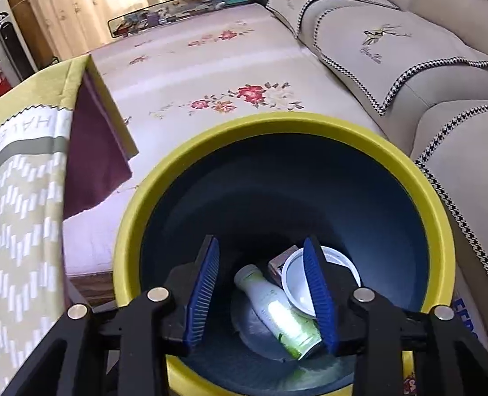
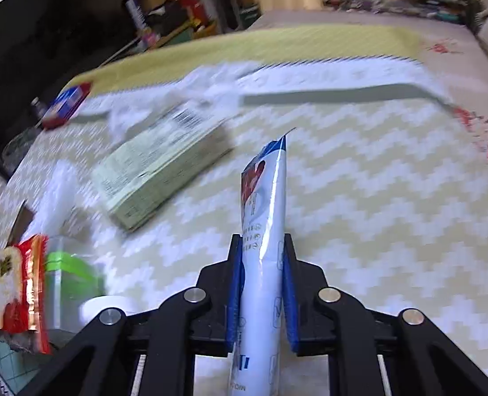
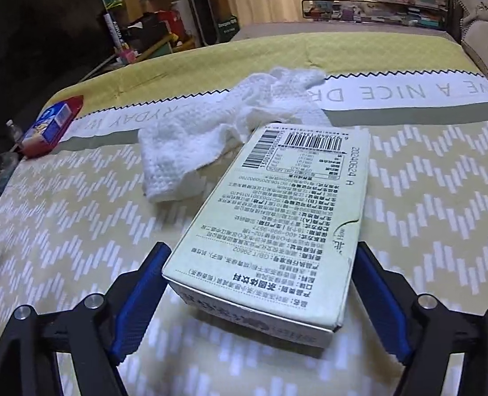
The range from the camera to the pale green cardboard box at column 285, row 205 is 12 centimetres.
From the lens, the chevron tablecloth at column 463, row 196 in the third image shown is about 14 centimetres away.
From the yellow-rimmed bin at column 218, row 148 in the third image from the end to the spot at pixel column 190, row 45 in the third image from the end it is 156 centimetres.
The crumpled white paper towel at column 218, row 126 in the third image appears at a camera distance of 18 centimetres.
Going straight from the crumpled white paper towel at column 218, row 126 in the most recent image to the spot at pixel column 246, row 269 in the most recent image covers 11 centimetres.
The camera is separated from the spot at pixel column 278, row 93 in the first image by 105 centimetres.
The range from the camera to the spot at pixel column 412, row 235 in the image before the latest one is 15 centimetres.
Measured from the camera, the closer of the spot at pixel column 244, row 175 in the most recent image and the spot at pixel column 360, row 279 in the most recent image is the spot at pixel column 360, row 279 in the most recent image.
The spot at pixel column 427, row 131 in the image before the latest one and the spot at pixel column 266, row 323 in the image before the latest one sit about 20 centimetres from each other.
